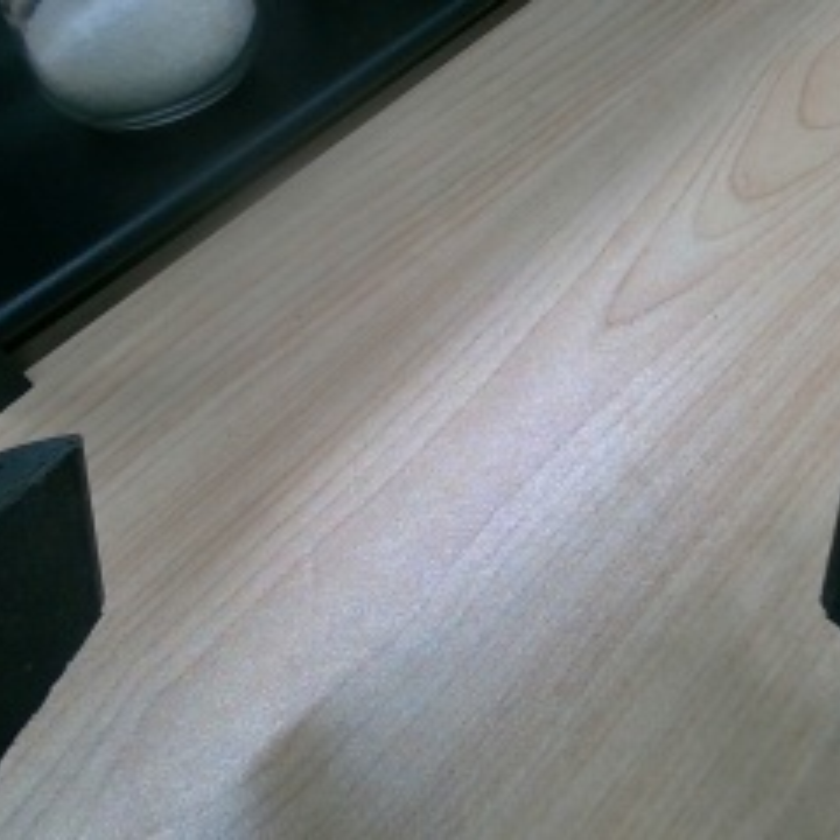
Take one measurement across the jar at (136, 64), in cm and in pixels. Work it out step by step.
True size ~ 5.6 cm
Opposite edges: (33, 64), (246, 64)
Size in the image = 246 - 33 = 213 px
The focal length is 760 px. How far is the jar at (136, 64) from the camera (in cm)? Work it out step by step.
Depth = focal length * true size / size in the image = 760 * 5.6 / 213 = 20.0 cm
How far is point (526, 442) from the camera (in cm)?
13.7
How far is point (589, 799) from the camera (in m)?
0.10
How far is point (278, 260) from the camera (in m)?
0.18
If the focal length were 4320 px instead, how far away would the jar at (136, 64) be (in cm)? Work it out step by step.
Depth = focal length * true size / size in the image = 4320 * 5.6 / 213 = 113.6 cm
